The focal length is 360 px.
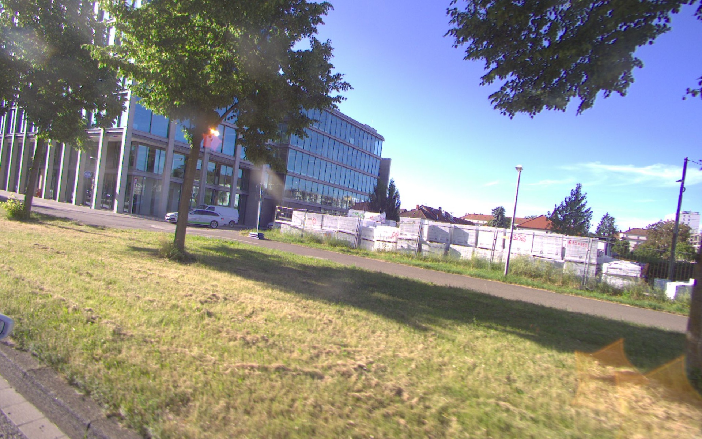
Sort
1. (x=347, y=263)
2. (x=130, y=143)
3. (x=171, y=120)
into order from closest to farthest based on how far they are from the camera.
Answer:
(x=171, y=120) < (x=347, y=263) < (x=130, y=143)

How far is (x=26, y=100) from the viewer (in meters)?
13.0

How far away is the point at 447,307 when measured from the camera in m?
7.99

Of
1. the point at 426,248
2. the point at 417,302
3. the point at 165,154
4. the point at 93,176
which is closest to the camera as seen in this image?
the point at 417,302

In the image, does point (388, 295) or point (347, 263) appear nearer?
point (388, 295)

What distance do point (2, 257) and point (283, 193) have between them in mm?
42591

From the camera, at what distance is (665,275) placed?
25.8 metres

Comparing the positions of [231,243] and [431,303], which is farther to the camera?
[231,243]

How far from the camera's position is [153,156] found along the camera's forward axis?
37598 mm

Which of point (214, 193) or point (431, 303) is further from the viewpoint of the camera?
point (214, 193)

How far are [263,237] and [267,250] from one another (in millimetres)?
6211

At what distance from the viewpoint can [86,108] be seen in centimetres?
1426

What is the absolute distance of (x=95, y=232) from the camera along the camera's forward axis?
13686mm

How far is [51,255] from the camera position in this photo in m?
7.26

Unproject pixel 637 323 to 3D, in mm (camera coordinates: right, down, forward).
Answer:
(6770, 2144, 8576)

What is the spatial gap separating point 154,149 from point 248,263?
111 ft

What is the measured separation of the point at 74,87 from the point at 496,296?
53.3 ft

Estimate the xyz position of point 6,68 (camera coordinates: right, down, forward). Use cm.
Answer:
(-1202, -536, 1252)

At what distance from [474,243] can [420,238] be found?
267 centimetres

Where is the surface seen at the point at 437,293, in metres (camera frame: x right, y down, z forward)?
(2.21, 1.63, 9.44)

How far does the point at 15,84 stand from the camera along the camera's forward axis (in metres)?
13.1

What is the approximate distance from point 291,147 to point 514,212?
38.5 metres

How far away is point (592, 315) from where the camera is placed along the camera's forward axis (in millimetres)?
9074
